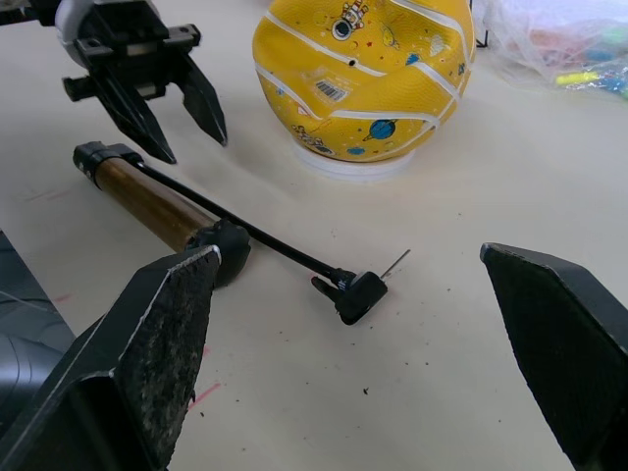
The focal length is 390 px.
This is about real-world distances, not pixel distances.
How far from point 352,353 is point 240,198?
0.507 feet

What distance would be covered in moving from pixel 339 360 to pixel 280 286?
6.1cm

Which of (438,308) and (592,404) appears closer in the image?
(592,404)

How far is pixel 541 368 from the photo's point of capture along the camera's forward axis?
0.077 meters

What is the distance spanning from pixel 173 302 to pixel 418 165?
304 millimetres

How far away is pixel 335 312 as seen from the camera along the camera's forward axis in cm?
23.2

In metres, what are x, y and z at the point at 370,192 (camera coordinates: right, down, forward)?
(0.046, -0.032, 0.314)

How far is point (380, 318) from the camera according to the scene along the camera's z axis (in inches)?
9.01

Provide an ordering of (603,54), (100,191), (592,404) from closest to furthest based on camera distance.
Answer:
(592,404), (100,191), (603,54)

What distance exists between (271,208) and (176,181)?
0.083 meters

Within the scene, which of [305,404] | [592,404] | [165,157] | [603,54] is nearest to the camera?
[592,404]

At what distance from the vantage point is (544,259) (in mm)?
81

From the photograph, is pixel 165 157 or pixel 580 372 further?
pixel 165 157

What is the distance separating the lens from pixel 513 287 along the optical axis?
0.087 m

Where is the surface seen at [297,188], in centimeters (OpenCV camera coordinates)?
(-1.3, -3.5, 31.7)

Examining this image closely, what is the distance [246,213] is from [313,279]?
8.4 cm

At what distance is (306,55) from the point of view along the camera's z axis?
317 mm

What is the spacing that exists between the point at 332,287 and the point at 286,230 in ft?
0.221

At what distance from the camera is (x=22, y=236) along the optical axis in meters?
0.275

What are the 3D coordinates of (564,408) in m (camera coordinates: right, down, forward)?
(0.046, 0.033, 0.070)

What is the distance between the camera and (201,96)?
26.3cm

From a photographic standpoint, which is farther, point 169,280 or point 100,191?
point 100,191

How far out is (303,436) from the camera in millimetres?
181
